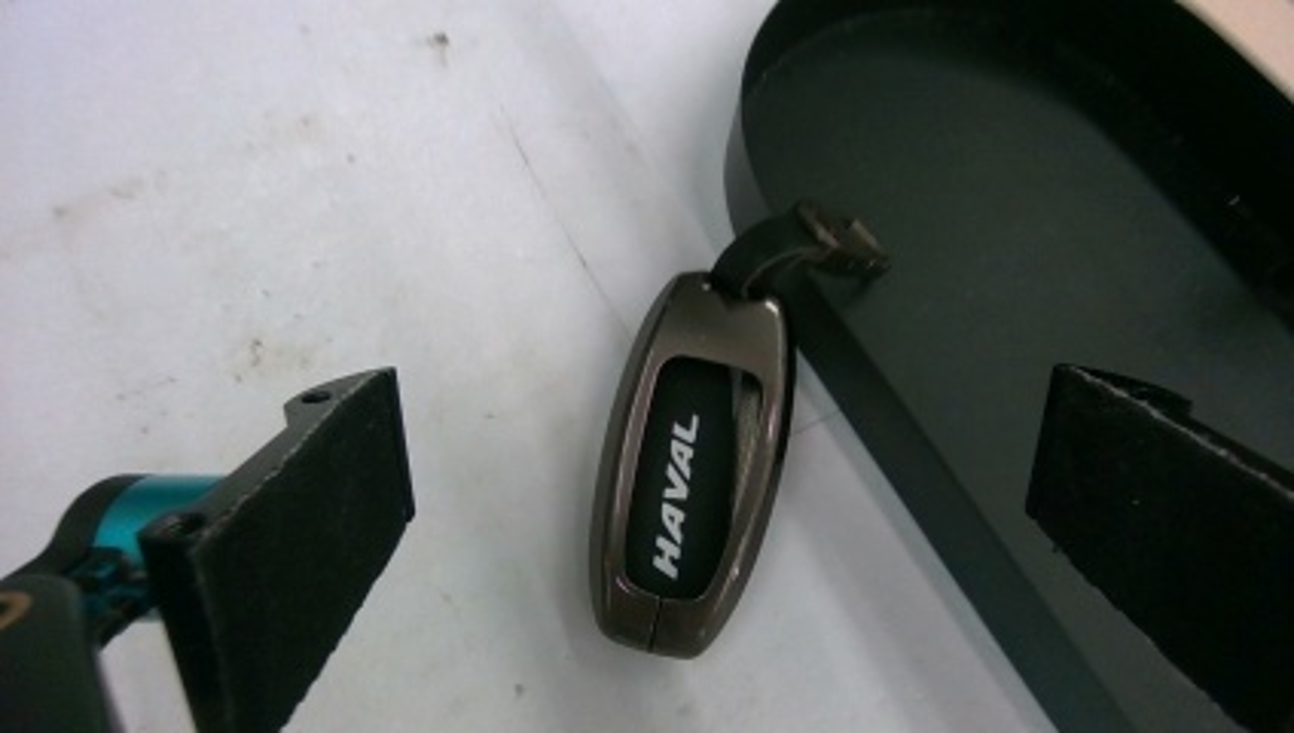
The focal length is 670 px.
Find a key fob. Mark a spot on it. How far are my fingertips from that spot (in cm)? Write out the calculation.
Where the fingertips would meet: pixel (698, 404), depth ≈ 11.2 cm
Key fob: pixel (694, 450), depth ≈ 15.5 cm
Ahead = object depth − fingertip depth = 15.5 − 11.2 = 4.3 cm
Right of the fingertips ≈ 0.2 cm
Down from the fingertips ≈ 1.3 cm
Total distance = √(ahead² + right² + down²) = √(4.3² + 0.2² + 1.3²) = 4.5 cm
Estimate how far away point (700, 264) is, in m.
0.190
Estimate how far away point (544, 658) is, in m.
0.152
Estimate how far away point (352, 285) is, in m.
0.182
